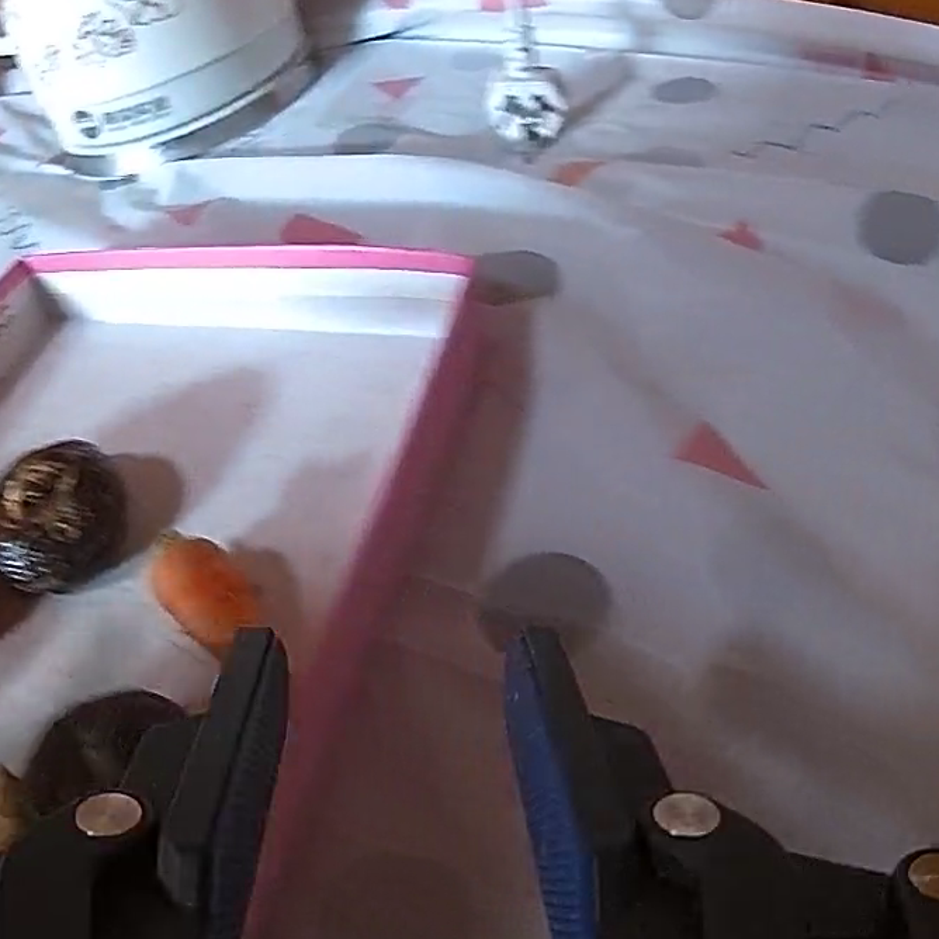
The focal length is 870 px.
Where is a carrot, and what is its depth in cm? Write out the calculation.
Location: (207, 588)
Endpoints: (167, 614), (241, 565)
Size in pixels = sqrt((241 - 167)**2 + (614 - 565)**2) = 89 px
Real size ~ 2.1 cm
Distance = focal length * real size / size in pixels = 870 * 2.1 / 89 = 20.5 cm
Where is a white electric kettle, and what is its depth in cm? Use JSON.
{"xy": [134, 28], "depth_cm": 35.9}
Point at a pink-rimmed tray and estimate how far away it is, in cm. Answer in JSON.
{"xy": [401, 450], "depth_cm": 19.8}
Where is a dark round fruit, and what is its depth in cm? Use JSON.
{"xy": [56, 517], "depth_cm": 21.7}
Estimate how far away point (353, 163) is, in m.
0.329
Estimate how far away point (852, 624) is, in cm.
17.7
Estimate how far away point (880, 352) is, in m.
0.230
